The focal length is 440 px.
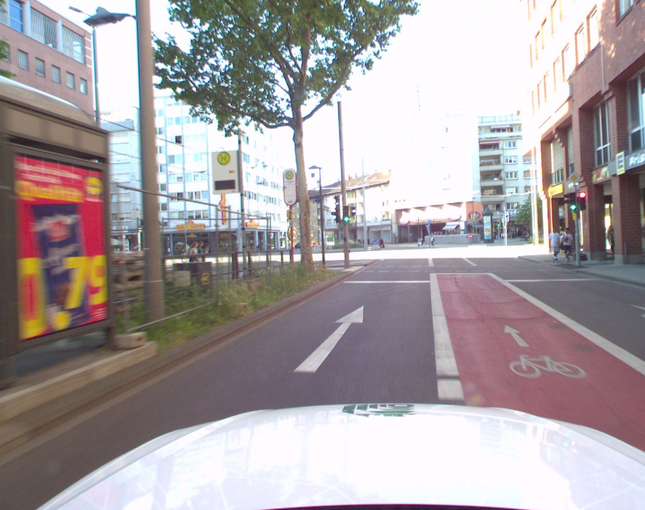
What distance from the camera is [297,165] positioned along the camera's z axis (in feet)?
58.3

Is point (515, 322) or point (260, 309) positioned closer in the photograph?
point (515, 322)

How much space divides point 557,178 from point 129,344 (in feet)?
91.6

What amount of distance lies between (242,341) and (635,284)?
36.2 ft

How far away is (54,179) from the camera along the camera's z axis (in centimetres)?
473

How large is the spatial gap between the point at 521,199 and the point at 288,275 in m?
72.8

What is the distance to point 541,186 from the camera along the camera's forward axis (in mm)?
27799

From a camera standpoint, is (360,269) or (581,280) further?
(360,269)

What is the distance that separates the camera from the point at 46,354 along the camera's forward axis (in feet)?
18.1

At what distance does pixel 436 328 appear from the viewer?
23.6ft

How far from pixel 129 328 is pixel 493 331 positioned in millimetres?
5344

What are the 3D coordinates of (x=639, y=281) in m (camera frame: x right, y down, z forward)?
(8.87, 0.73, 11.37)

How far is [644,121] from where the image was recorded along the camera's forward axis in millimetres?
15393

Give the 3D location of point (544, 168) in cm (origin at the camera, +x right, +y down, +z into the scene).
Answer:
(1471, -567, 2737)

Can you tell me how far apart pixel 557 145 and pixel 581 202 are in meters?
9.35

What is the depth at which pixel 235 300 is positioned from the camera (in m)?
8.68

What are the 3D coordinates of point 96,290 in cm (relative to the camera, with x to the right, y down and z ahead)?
(-249, 38, 530)

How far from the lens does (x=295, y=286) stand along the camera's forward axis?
1256cm

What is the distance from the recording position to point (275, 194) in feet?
263

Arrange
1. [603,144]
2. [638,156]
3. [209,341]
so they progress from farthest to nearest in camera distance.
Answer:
[603,144] > [638,156] > [209,341]

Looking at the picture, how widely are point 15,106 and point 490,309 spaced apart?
7.98 m

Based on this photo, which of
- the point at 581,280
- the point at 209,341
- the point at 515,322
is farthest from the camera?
the point at 581,280

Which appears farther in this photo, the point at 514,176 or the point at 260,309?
the point at 514,176
